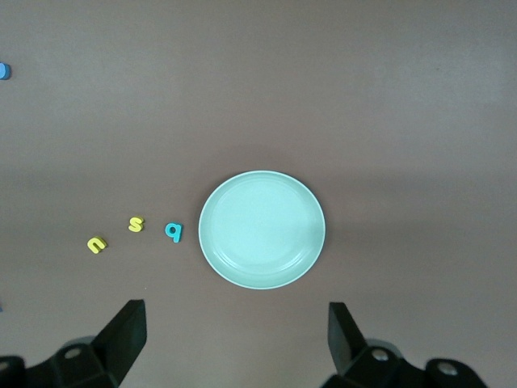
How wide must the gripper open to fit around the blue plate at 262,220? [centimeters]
19.7

